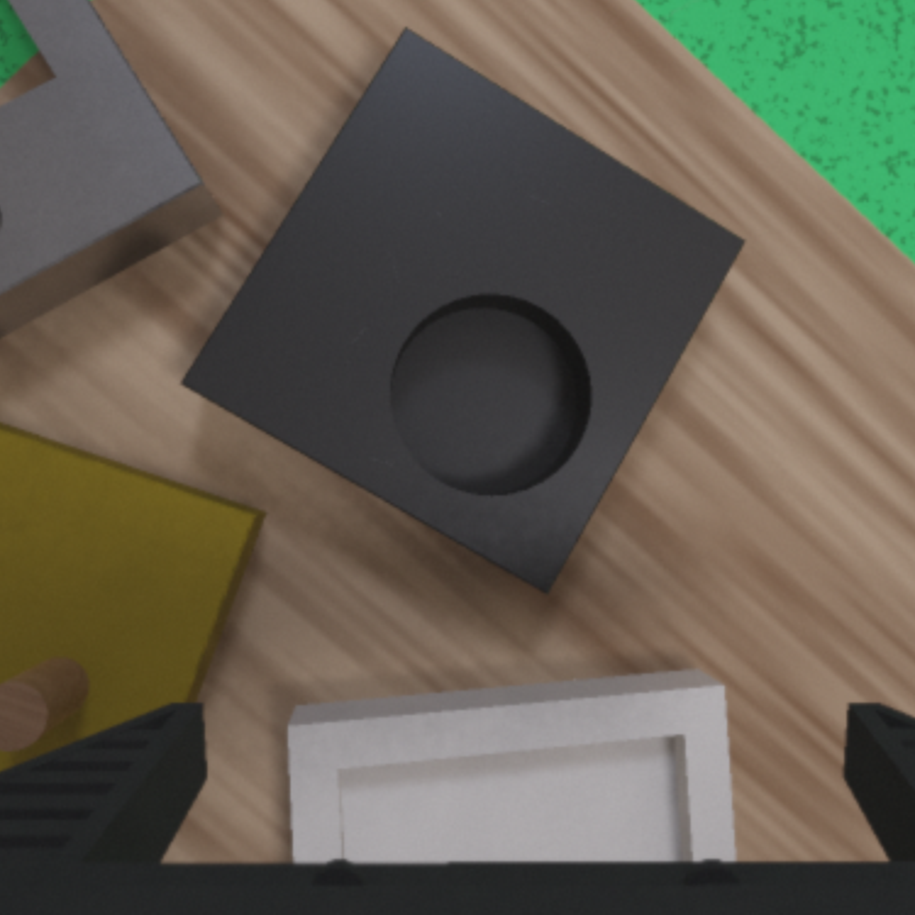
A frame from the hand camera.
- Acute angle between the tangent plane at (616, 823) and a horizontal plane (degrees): 0
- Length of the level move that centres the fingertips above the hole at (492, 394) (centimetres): 5.4
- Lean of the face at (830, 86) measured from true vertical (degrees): 90
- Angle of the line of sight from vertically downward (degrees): 4
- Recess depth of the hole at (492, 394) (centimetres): 1.6
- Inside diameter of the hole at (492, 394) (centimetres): 3.9
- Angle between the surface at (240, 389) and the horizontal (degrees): 0
